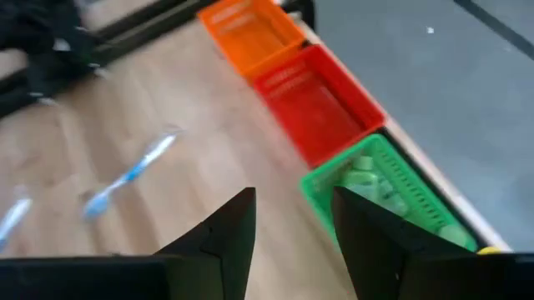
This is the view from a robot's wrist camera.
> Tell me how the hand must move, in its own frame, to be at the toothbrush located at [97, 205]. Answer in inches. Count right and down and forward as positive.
[-10.4, 6.1, 9.3]
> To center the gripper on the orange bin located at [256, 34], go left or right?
left
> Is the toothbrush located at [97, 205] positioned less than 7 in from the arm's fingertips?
No
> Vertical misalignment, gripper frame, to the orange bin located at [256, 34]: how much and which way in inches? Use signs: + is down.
-3.1
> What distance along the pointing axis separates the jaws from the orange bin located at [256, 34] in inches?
16.2
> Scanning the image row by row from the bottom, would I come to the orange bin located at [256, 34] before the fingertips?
No
